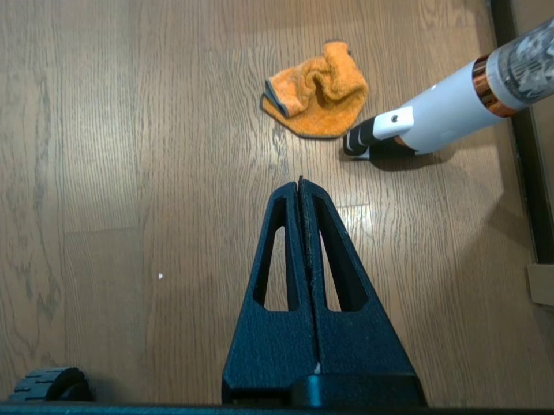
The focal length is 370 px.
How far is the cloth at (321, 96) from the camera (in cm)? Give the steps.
Actual size ≈ 15.2 cm
Endpoints: (279, 123), (361, 72)
Size in the image = √((361 − 279)² + (123 − 72)²) = 97 px
Depth = focal length × actual size ÷ size in the image = 370 × 15.2 ÷ 97 = 58.0 cm
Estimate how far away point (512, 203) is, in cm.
60.2
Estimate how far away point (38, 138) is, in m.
0.64
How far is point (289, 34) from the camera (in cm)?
65.4
